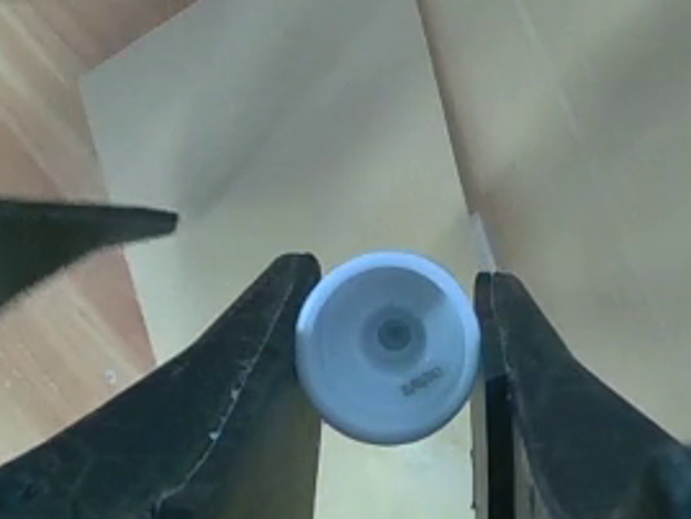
[request] Check which of the point at [527, 476] and the point at [594, 158] is farther from the camera.
A) the point at [594, 158]
B) the point at [527, 476]
[reply] A
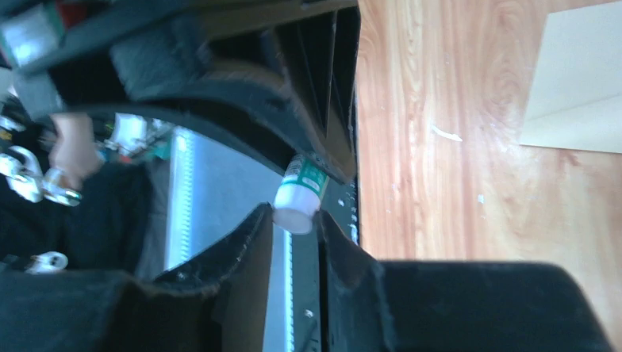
[request] Check which of the point at [611, 172] and the point at [215, 324] is farther from the camera.
A) the point at [215, 324]
B) the point at [611, 172]
[reply] B
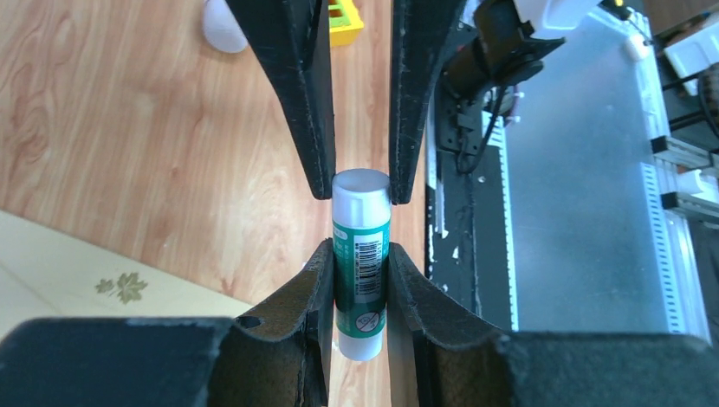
[request] Check which of the point at [275, 181] and the point at [634, 358] is farther from the camera.
A) the point at [634, 358]
B) the point at [275, 181]
[reply] B
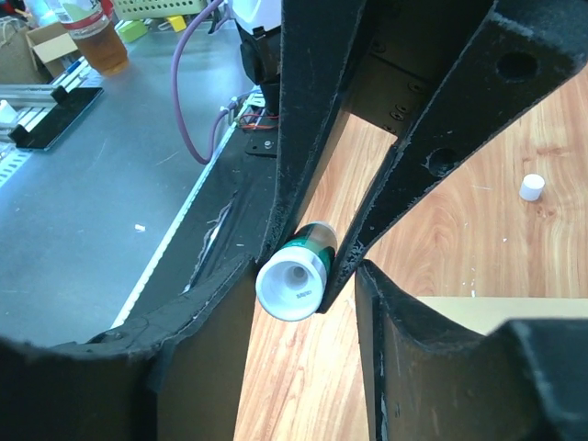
[request] Check which of the point at [218, 164] and the point at [438, 220] is farther from the camera.
A) the point at [438, 220]
B) the point at [218, 164]
[reply] B
